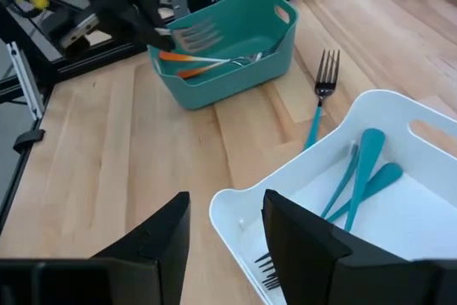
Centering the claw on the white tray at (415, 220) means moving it 0.177 m to the right and 0.084 m down.
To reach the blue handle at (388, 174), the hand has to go right.
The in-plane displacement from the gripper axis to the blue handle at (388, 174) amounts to 0.169 m to the right and 0.056 m down.
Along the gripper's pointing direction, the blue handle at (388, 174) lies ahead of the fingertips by 0.146 m.
